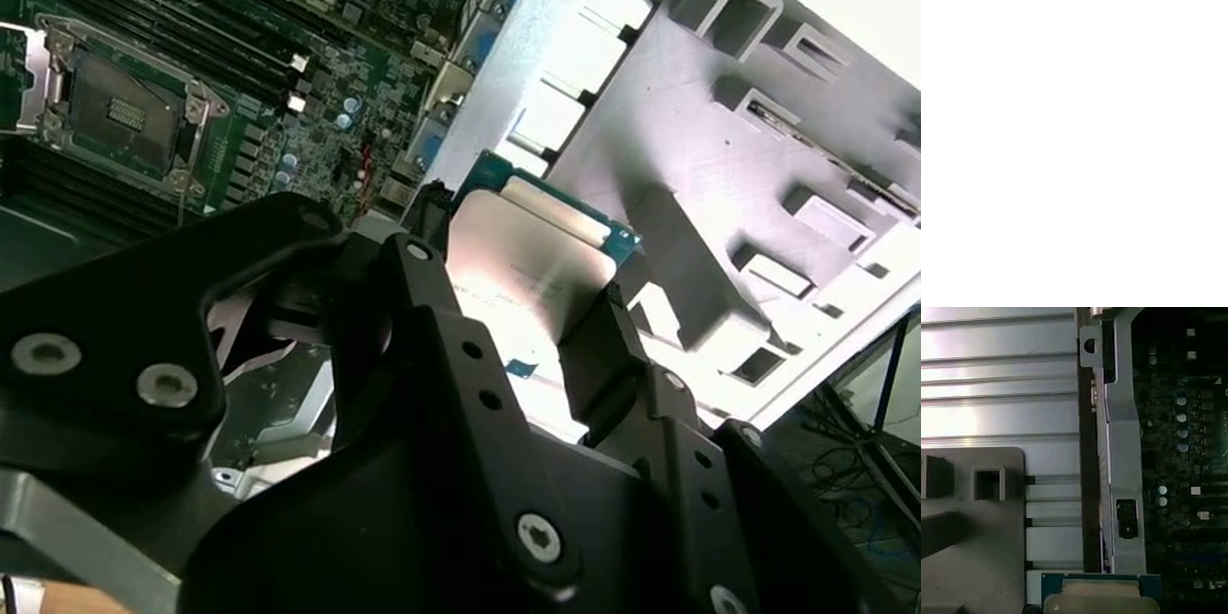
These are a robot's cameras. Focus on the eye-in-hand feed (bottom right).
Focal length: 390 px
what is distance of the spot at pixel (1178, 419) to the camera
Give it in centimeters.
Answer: about 34.2 cm
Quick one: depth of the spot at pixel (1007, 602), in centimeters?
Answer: about 36.1 cm
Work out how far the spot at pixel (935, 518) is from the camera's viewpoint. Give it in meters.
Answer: about 0.311 m
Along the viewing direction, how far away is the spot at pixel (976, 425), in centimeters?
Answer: about 37.7 cm
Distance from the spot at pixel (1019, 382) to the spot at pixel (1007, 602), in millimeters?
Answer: about 208 mm
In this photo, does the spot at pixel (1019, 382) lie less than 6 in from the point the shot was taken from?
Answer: no
